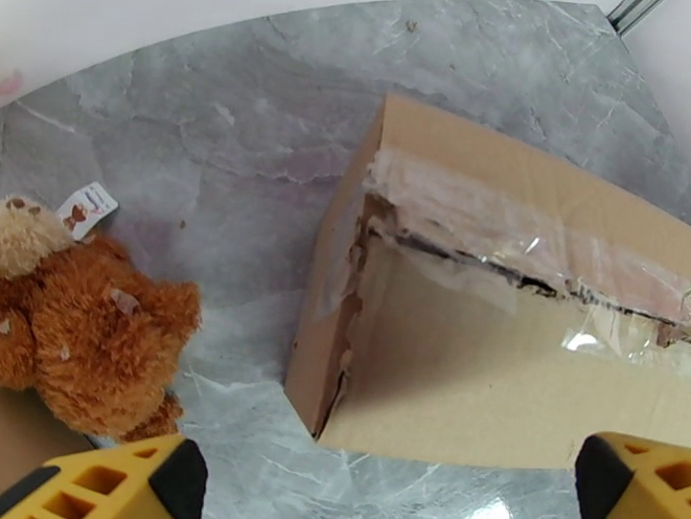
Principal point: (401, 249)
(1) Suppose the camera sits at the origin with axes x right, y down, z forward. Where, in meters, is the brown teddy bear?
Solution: (-0.153, 0.040, 0.168)
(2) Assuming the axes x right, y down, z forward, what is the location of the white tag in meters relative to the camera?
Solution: (-0.217, -0.029, 0.253)
